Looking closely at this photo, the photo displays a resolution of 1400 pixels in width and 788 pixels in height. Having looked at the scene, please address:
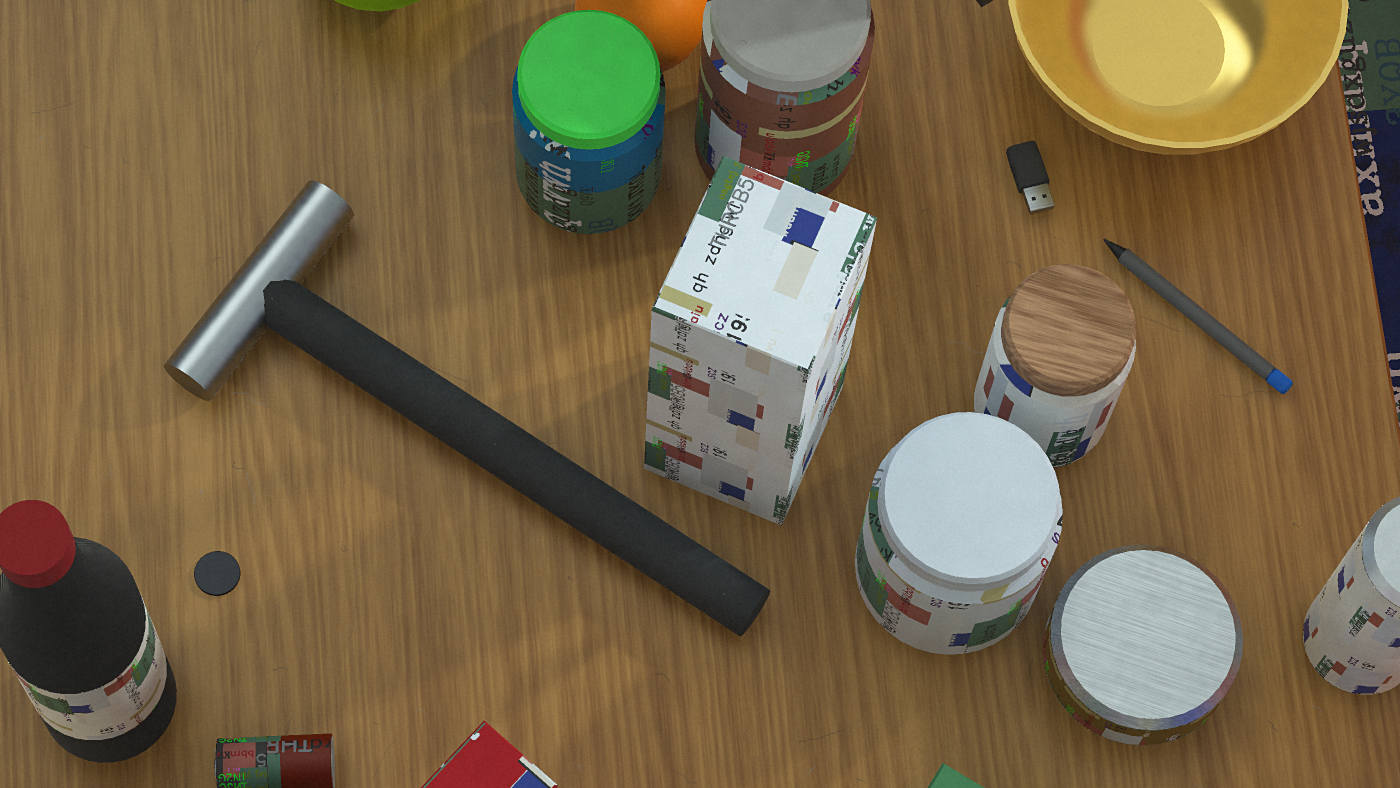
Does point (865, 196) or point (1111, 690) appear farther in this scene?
point (865, 196)

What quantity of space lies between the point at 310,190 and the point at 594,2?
0.157 meters

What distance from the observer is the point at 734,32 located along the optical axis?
58.38 inches

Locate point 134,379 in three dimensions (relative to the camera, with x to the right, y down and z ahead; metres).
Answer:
(-0.259, -0.007, 1.573)

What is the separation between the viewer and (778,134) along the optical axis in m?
1.523

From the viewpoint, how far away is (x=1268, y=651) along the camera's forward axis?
1.545m

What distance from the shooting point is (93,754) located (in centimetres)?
149.7

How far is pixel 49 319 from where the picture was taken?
5.188 ft

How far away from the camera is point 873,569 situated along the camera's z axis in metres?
1.494

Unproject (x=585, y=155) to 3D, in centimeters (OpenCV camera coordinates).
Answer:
(-5.1, -10.5, 151.9)

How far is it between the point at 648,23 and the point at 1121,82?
0.231m

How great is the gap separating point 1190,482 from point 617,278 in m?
0.280

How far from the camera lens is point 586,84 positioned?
1511 mm

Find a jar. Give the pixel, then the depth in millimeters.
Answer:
(588, 121), 1505 millimeters

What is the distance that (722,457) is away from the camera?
150.6cm

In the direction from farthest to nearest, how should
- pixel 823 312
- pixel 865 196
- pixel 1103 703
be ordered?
pixel 865 196, pixel 1103 703, pixel 823 312

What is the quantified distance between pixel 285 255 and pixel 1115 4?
1.364 feet

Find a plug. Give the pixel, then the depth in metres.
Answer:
(1030,176), 1.610 metres

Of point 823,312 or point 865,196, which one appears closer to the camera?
point 823,312
